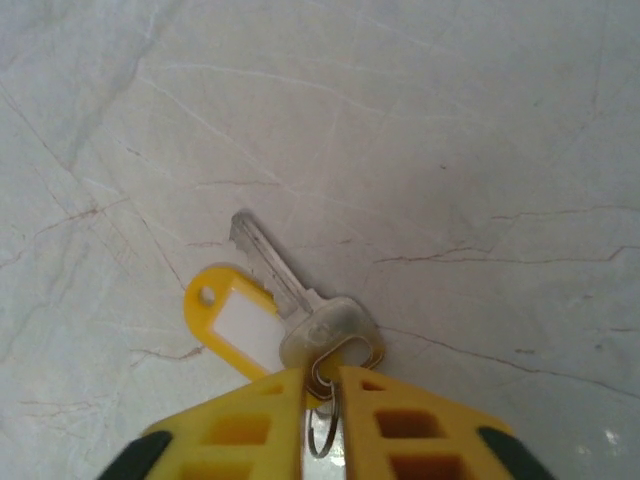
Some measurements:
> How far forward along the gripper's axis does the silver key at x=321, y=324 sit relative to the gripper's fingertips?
12 mm.
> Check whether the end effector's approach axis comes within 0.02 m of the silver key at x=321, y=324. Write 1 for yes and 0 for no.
1
